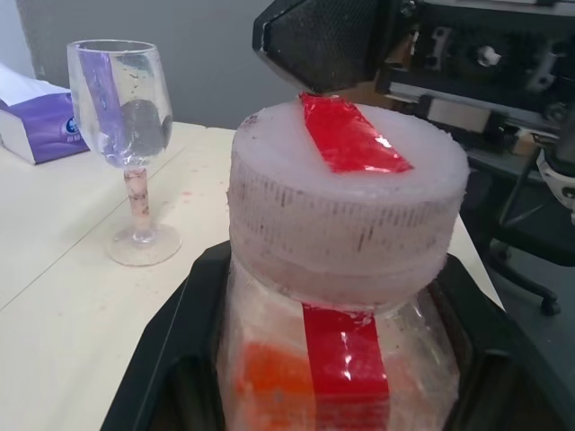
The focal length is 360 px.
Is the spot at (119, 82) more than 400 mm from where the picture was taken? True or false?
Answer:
False.
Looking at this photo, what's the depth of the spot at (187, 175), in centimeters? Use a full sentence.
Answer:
Looking through the camera, the spot at (187, 175) is about 46.5 cm away.
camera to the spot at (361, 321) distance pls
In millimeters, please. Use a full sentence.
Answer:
In camera coordinates, the spot at (361, 321) has a depth of 62 mm.
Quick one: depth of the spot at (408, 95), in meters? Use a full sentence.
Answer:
The range from the camera to the spot at (408, 95) is 0.126 m.
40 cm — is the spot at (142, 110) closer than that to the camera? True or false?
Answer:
True.
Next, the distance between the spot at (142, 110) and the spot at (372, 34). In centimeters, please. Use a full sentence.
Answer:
From the spot at (142, 110) to the spot at (372, 34) it is 19.4 cm.
